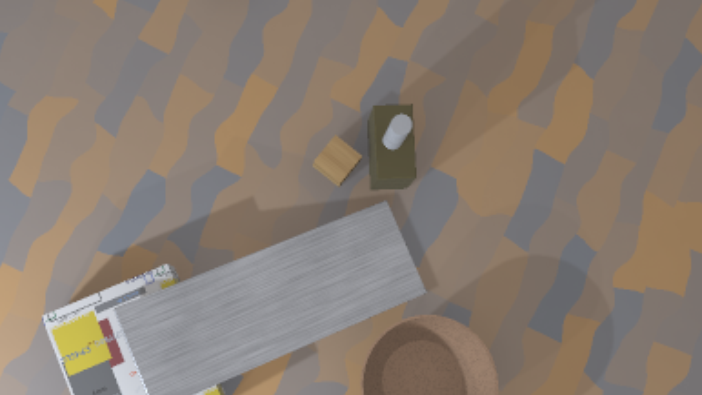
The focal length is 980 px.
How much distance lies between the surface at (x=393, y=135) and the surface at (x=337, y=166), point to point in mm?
99 mm

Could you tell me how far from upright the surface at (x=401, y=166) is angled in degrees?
90°

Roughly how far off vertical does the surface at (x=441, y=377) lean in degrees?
90°

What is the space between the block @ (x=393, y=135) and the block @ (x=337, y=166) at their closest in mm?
8 mm

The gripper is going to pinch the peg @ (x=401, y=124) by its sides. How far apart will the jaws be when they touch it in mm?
16 mm

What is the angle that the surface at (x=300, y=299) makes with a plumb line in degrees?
76°

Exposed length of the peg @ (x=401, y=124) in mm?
64 mm

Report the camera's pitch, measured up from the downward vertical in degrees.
8°

